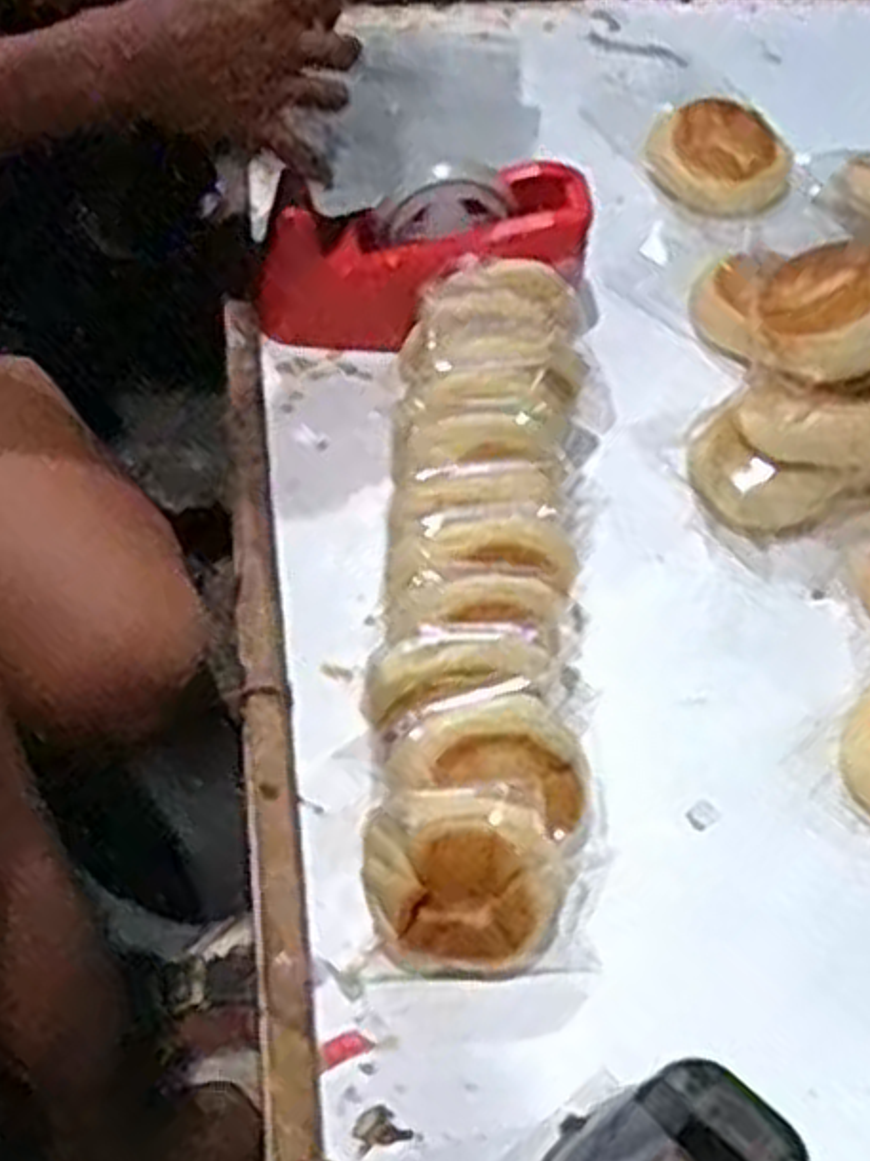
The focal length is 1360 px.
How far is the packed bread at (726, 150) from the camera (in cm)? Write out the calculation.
Opposite edges: (644, 158), (792, 158)
Physical size ≈ 10.7 cm
Size in the image = 792 − 644 = 148 px
Depth = focal length × physical size ÷ size in the image = 1360 × 10.7 ÷ 148 = 98.3 cm
